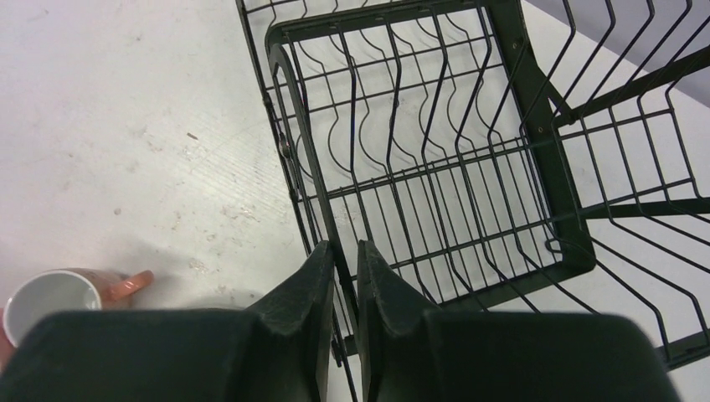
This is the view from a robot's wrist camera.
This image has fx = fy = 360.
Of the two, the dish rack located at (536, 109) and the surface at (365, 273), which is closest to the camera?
surface at (365, 273)
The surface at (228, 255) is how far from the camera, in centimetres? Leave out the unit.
38.9
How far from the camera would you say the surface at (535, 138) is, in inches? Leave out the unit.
16.3
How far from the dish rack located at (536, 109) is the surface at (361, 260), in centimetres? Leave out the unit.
36.1
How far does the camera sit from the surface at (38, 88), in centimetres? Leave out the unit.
37.9
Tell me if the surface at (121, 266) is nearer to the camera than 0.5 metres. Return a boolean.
True
